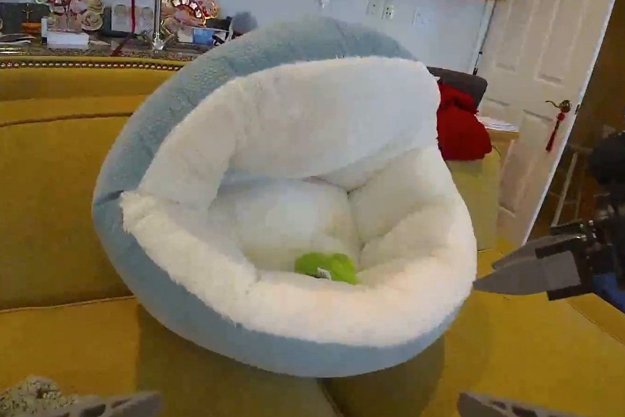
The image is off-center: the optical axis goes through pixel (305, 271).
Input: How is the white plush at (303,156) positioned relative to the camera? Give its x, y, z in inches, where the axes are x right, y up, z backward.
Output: -0.2, 4.9, -18.8
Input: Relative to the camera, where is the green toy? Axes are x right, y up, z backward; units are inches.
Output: 1.3, 0.3, -20.3
